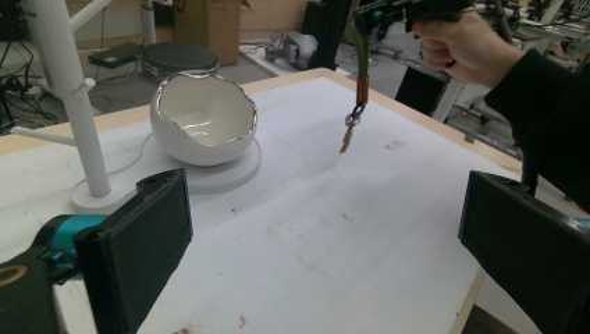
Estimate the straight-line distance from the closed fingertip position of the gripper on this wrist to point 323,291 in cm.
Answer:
23.4

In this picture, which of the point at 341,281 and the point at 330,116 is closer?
the point at 341,281

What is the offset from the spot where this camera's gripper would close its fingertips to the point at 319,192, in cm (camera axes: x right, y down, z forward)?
(2.5, 2.9, 32.0)

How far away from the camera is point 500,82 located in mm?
373

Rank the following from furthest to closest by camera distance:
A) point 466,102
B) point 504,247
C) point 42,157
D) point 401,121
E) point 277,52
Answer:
point 277,52 > point 466,102 > point 401,121 > point 42,157 > point 504,247

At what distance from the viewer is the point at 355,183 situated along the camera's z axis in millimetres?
466

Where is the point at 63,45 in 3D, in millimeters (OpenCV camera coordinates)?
(-187, -98, 241)

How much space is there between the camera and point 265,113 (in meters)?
0.591

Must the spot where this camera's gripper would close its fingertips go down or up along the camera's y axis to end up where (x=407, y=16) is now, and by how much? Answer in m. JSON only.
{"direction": "up", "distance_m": 0.183}

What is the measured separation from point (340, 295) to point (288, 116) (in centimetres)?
37.5

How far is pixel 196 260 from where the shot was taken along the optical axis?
1.028 ft

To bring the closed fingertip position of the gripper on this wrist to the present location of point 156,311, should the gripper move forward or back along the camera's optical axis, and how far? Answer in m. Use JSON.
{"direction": "forward", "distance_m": 0.153}

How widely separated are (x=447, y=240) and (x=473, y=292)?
77mm

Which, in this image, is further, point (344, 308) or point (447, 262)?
point (447, 262)

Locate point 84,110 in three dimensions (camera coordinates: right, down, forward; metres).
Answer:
(-0.196, -0.053, 0.279)

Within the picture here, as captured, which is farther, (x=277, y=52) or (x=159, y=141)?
(x=277, y=52)

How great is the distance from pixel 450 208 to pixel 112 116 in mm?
568

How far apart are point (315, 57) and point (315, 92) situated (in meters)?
1.898

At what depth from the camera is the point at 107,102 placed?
1.721 m

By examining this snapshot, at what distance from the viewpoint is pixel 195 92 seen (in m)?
0.415

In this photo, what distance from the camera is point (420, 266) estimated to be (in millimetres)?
360

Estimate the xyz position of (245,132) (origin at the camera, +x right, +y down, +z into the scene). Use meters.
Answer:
(-0.068, -0.046, 0.412)

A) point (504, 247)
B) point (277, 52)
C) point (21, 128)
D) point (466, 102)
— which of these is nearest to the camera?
point (504, 247)

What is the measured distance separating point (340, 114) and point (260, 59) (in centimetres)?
228.3

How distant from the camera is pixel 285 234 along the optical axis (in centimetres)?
36.3

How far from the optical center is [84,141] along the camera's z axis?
0.296 meters

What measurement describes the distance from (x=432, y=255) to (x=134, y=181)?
382 mm
